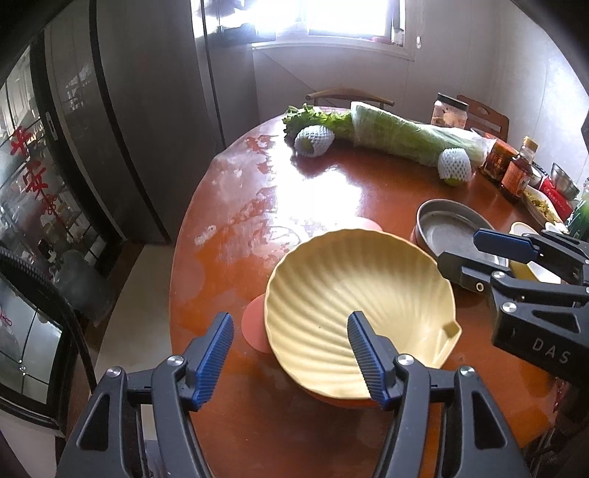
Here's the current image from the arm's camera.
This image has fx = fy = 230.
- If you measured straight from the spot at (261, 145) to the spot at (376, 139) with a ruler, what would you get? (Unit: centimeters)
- Around 21.6 cm, point to point.
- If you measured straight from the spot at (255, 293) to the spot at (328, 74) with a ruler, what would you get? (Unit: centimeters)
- Around 132.6 cm, point to point.
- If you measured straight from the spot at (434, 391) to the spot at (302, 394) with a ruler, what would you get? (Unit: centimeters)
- Around 10.8 cm, point to point.
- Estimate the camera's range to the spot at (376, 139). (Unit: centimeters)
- The camera is 34.2 cm from the spot at (376, 139).
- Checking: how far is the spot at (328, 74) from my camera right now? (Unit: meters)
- 0.956 m.
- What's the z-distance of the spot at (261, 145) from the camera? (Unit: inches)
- Approximately 15.6 in.
